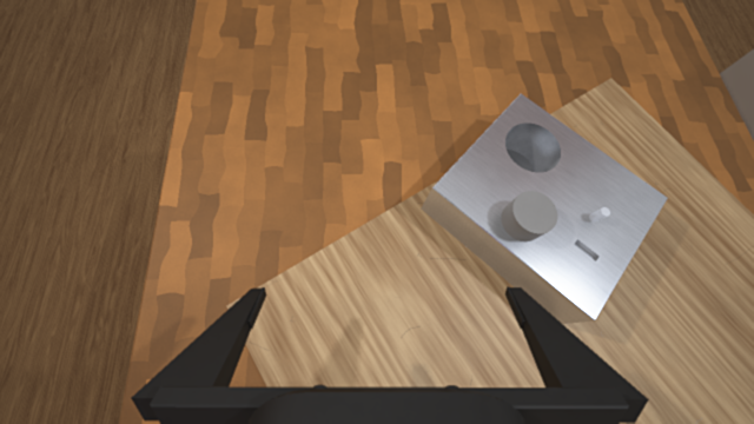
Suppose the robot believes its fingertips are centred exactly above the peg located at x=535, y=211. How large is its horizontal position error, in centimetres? approximately 11 cm
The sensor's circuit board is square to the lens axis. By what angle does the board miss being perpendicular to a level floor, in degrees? approximately 68°
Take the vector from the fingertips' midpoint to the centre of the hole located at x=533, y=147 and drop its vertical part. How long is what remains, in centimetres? approximately 16 cm
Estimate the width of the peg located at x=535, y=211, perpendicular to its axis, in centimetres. approximately 3 cm
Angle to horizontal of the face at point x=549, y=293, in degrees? approximately 90°
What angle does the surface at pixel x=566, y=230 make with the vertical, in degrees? approximately 90°
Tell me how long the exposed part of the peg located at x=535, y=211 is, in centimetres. approximately 2 cm
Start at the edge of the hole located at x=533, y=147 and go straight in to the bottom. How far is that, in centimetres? approximately 4 cm
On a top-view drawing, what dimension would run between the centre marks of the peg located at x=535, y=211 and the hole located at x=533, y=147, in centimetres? approximately 6 cm
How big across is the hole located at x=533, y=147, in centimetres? approximately 4 cm
